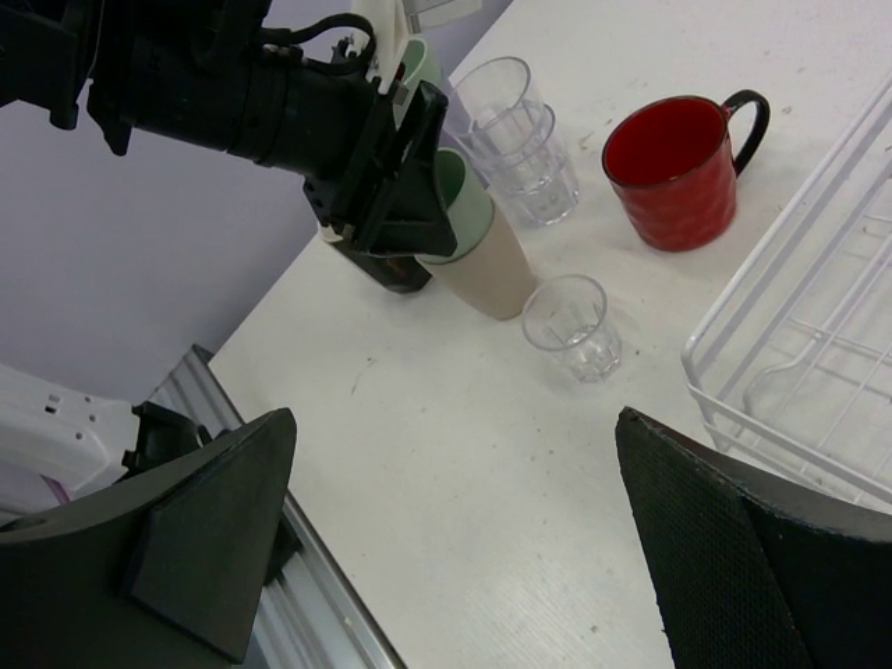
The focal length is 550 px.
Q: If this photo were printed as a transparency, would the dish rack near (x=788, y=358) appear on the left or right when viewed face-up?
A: right
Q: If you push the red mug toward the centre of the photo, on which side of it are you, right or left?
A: right
